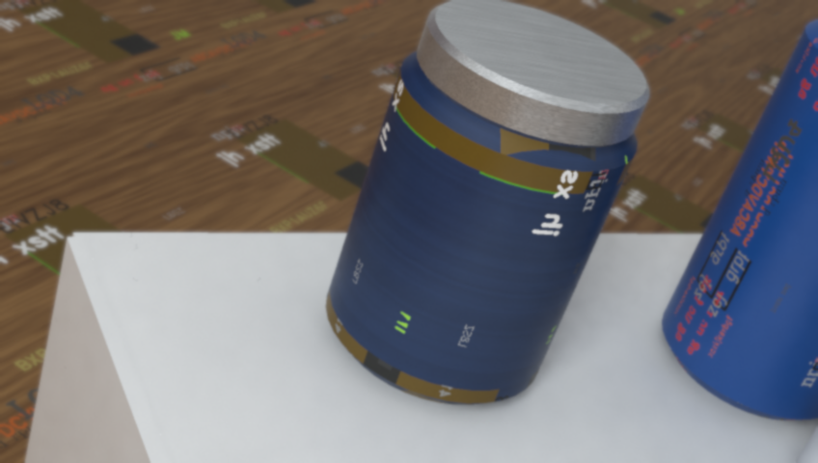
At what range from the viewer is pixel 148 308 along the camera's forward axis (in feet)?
1.352

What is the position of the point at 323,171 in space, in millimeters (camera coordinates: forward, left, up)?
(1168, 80, 56)

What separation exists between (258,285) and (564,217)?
0.122 metres

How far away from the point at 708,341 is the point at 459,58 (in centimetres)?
16.4

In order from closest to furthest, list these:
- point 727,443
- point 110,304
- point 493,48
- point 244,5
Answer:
point 493,48 → point 110,304 → point 727,443 → point 244,5

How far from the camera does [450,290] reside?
0.386 m

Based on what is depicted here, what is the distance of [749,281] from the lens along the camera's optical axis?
0.443 m

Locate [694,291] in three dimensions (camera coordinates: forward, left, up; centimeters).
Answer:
(46.7, -10.7, -2.3)

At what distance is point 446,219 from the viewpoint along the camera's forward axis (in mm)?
376

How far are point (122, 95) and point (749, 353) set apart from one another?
84.2 cm

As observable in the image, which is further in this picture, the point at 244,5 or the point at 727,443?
the point at 244,5

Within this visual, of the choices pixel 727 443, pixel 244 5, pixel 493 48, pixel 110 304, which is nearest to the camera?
pixel 493 48

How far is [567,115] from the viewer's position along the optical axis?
1.175 feet

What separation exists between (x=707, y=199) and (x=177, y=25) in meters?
0.607

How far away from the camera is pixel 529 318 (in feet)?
1.303

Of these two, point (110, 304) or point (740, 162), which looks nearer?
point (110, 304)

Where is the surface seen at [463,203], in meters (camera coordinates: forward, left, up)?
(0.372, -0.016, 0.008)

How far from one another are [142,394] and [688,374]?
0.696 feet

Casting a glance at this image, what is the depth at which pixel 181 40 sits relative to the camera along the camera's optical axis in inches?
51.79

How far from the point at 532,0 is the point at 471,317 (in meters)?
1.426

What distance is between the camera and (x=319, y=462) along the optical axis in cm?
37.4

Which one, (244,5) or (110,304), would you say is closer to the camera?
(110,304)

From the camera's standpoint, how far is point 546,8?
175.3 cm
